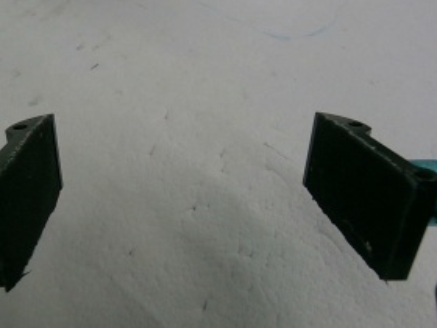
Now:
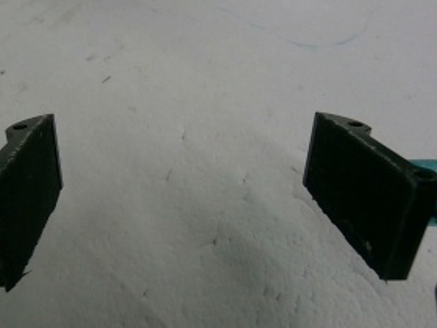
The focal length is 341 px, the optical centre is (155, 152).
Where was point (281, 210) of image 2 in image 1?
[255, 180]
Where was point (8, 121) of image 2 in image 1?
[4, 103]
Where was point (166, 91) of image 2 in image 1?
[150, 77]
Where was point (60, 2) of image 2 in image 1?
out of view
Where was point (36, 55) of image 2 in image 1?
[29, 45]
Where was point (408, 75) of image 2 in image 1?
[371, 63]
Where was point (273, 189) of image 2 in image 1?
[248, 162]
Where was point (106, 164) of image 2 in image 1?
[95, 141]
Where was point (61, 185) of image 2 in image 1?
on the gripper
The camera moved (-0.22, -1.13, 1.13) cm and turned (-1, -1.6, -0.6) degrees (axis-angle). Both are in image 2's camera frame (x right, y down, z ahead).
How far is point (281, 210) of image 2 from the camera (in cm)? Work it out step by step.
In image 1: (255, 180)
Lens distortion: small
With the camera's turn undone = (255, 180) rotated by (1, 1.6, 0.6) degrees = (265, 175)
Shift in y = 175 - 210 = -35 px
Pixels from centre = 175 - 152 = 23 px
Depth = (focal length * move down - pixels from centre * move ahead) / shift = (341 * (-1.13) - 23 * 1.13) / (-35) = (-385.33 - 25.99) / (-35) = -411.32 / (-35) = 11.8 cm
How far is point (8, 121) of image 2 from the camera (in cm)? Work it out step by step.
In image 1: (4, 103)
Lens distortion: small
With the camera's turn undone = (4, 103) rotated by (1, 1.6, 0.6) degrees = (15, 96)
Shift in y = 96 - 121 = -25 px
Pixels from centre = 96 - 152 = -56 px
Depth = (focal length * move down - pixels from centre * move ahead) / shift = (341 * (-1.13) - (-56) * 1.13) / (-25) = (-385.33 - (-63.28)) / (-25) = -322.05 / (-25) = 12.9 cm
